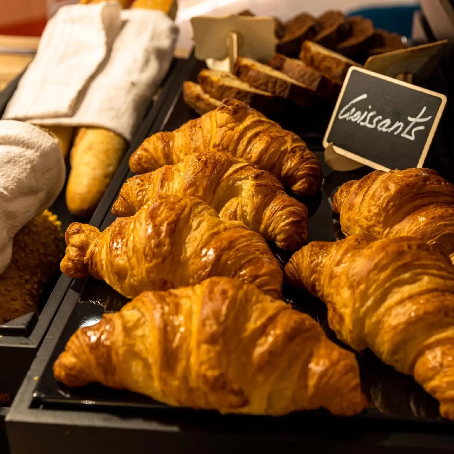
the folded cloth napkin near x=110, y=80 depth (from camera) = 0.782 m
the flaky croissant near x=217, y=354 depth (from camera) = 0.484 m
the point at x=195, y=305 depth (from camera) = 0.496 m
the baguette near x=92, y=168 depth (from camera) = 0.709 m
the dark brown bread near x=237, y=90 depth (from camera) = 0.726 m
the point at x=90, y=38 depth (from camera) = 0.812 m
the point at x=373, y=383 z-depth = 0.516 m
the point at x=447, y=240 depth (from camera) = 0.558 m
